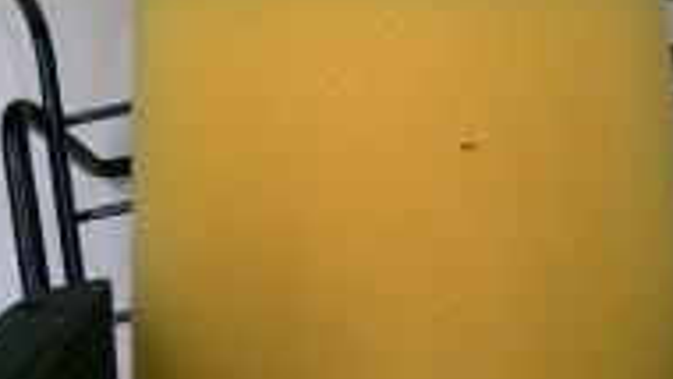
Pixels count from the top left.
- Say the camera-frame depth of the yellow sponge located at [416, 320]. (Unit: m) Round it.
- Approx. 0.09 metres
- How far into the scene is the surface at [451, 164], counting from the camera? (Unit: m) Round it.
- Approx. 0.10 metres
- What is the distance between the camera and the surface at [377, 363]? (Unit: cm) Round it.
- Approx. 9 centimetres
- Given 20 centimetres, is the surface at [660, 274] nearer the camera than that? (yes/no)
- Yes
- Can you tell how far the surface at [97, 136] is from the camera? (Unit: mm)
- Approx. 170 millimetres
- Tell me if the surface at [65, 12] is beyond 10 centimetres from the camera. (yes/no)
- Yes
